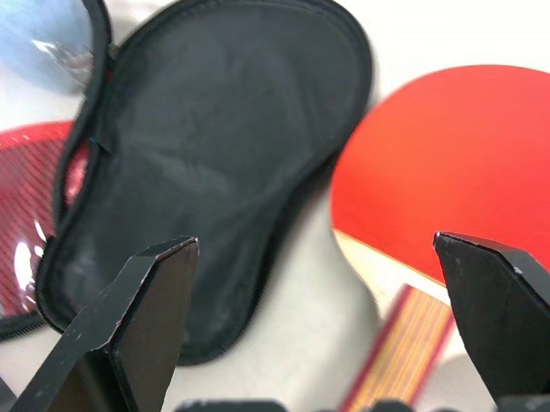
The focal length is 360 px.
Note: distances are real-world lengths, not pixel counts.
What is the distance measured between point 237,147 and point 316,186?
5.4 cm

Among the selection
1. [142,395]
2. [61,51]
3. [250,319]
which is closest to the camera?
[142,395]

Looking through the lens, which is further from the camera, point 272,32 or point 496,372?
point 272,32

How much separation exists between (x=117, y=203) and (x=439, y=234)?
18.1 cm

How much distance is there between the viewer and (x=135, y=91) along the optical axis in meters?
0.249

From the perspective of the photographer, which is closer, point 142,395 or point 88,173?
point 142,395

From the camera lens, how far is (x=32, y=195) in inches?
8.65

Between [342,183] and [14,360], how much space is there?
0.686 feet

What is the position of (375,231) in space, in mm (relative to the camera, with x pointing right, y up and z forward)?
(52, -13, 185)

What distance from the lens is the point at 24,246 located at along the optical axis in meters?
0.211

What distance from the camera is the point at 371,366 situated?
158 millimetres

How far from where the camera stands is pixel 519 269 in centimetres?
7.2

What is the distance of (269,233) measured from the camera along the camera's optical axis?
0.193 meters

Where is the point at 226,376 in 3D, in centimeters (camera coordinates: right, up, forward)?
(-2.4, -8.5, 17.7)

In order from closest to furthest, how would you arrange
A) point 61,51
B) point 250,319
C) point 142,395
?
point 142,395 → point 250,319 → point 61,51

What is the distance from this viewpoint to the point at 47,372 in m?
0.053

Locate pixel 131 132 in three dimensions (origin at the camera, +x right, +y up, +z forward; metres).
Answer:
(-0.094, 0.048, 0.233)

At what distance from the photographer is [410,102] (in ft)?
0.691

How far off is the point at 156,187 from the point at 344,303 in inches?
5.02

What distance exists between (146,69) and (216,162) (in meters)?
0.101

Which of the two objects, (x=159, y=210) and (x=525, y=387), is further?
(x=159, y=210)

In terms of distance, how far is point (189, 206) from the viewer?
207 mm
